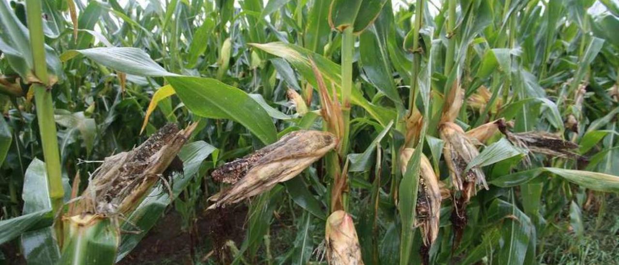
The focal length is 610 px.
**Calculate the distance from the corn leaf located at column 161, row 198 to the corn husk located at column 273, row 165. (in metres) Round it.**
0.29 m

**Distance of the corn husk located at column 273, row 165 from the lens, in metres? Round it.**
0.89 m

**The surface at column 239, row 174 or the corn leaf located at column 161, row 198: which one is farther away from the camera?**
the corn leaf located at column 161, row 198

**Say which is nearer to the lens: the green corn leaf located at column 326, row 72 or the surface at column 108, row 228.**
the surface at column 108, row 228

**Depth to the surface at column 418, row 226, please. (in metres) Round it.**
0.93 m

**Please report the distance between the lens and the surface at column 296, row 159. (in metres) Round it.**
0.92 m

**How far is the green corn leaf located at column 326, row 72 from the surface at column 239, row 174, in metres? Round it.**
0.27 m

